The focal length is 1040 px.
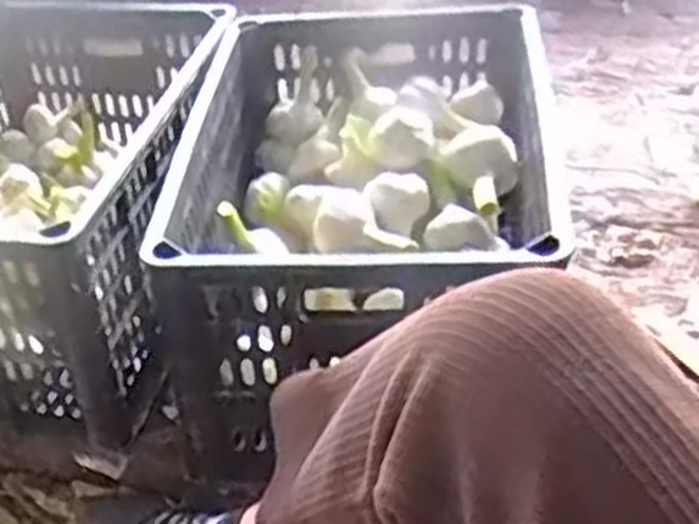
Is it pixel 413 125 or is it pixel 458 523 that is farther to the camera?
pixel 413 125

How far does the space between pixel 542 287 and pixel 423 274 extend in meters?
0.19

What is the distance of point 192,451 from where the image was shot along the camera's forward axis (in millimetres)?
840

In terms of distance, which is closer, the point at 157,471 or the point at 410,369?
the point at 410,369

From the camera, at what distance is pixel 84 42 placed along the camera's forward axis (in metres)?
1.10

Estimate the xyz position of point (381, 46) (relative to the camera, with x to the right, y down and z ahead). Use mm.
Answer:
(30, -205, 1021)

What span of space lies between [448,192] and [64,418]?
39.4 centimetres

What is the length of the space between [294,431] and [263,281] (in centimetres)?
10.6

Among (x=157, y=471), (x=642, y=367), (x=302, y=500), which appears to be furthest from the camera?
(x=157, y=471)

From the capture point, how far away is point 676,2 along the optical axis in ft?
4.61

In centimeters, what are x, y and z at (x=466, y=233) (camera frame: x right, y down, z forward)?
(10.1, -2.4, 91.9)

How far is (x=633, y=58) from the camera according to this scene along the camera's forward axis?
4.284 feet

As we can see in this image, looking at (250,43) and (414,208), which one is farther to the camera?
(250,43)

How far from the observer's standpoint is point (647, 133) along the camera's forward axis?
1.15m

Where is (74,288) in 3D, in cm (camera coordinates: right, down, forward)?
(-20.5, 2.0, 76.5)

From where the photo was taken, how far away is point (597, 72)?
1.29m

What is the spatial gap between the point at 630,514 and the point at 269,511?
30.0 centimetres

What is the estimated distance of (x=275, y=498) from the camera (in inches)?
26.52

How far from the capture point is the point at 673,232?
1043 millimetres

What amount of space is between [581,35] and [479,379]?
97.2 centimetres

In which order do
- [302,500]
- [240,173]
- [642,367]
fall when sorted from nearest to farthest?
[642,367] < [302,500] < [240,173]

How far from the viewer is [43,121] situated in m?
1.10

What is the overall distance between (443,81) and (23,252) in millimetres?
462
